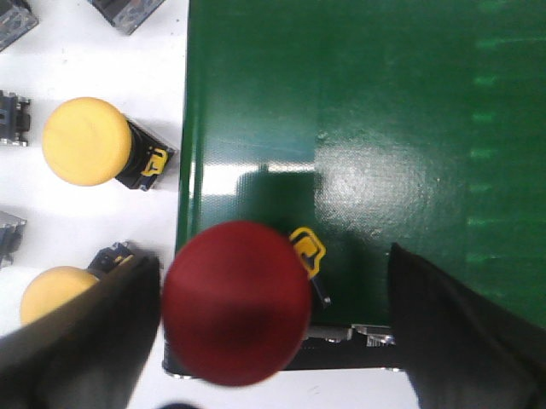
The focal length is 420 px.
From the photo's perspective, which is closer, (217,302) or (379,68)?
(217,302)

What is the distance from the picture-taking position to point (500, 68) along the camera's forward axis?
174 mm

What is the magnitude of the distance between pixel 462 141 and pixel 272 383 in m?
0.175

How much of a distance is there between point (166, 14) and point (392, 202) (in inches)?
6.93

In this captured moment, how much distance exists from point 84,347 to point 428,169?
145 millimetres

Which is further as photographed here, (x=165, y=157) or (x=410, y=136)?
(x=165, y=157)

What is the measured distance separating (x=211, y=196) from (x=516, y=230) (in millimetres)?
128

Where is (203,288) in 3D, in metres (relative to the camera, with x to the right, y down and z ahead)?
(-0.019, 0.028, 0.113)

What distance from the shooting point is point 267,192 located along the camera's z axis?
0.179 m

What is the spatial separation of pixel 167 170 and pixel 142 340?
0.520 feet

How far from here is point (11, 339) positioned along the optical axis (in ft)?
0.230

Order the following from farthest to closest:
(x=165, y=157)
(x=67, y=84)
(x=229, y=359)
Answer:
(x=67, y=84)
(x=165, y=157)
(x=229, y=359)

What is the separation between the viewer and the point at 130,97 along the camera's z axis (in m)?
0.254

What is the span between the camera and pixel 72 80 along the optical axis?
0.840ft

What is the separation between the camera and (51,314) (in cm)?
8.0

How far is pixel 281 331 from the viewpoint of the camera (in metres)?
0.114

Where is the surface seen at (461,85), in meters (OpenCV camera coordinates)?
(0.078, -0.041, 0.175)

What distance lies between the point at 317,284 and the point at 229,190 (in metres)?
0.055

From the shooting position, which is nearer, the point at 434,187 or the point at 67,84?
the point at 434,187

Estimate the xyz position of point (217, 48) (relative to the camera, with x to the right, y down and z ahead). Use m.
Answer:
(-0.024, -0.059, 0.181)

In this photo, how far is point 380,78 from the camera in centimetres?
17.7

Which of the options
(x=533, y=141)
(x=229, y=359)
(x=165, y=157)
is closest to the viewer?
(x=229, y=359)

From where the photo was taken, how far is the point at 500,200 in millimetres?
174
